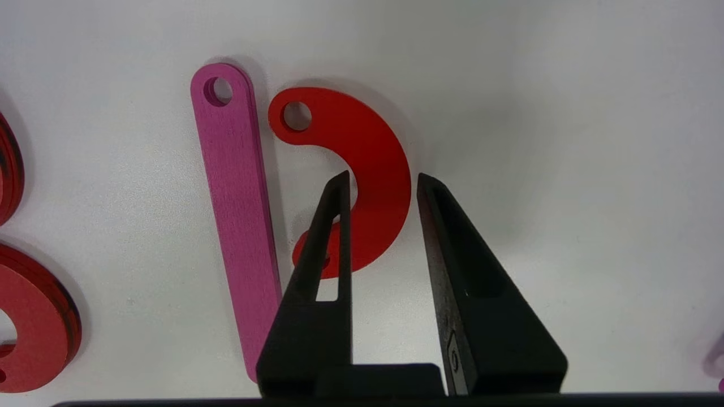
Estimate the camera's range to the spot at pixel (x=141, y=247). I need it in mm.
142 millimetres
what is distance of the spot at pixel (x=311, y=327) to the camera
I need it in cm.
7.4 centimetres
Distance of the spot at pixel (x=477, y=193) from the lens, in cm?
13.0 centimetres
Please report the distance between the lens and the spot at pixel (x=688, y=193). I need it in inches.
5.0 inches
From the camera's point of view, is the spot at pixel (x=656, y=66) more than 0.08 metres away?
yep
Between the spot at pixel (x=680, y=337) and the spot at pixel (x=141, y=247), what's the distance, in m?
0.220 metres
